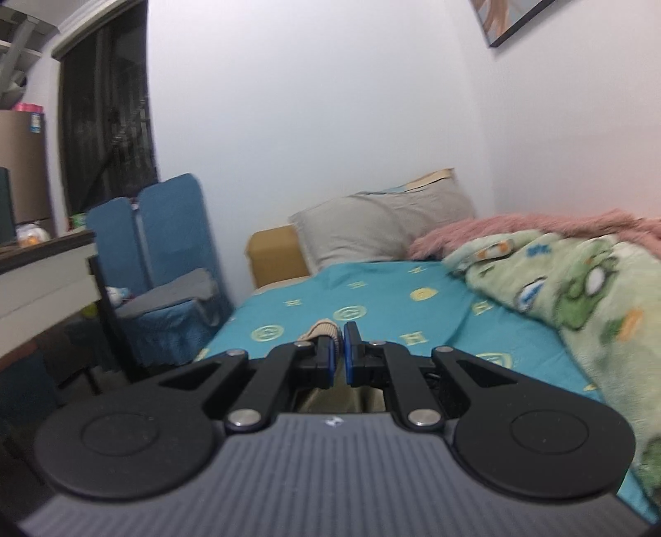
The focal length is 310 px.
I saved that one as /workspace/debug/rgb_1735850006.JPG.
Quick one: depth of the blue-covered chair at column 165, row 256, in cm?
Approximately 126.0cm.
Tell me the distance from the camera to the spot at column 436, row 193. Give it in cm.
Approximately 113.4cm.
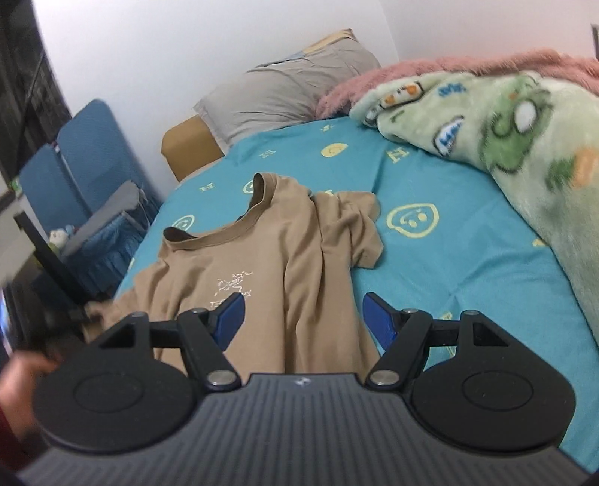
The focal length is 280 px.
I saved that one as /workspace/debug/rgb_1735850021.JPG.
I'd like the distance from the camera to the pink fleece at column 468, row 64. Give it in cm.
Approximately 43.0cm.
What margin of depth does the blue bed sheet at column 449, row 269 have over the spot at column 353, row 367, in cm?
Approximately 4.4cm.
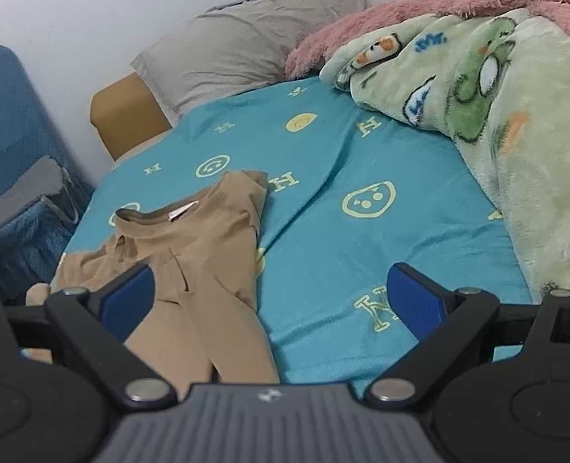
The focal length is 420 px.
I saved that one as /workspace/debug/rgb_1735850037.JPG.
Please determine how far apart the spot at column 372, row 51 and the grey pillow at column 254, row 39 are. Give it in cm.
Approximately 47.5cm.
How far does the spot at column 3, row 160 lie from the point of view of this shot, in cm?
Approximately 123.5cm.
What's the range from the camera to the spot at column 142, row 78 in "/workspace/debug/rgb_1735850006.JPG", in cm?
Approximately 116.0cm.
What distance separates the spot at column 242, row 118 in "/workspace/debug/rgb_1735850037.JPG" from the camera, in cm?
Approximately 92.0cm.
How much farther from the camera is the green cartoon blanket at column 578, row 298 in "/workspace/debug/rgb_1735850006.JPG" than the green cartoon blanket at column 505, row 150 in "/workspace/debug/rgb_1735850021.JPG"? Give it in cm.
8.8cm.
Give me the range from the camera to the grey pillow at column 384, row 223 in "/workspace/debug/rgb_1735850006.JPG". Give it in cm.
Approximately 108.6cm.
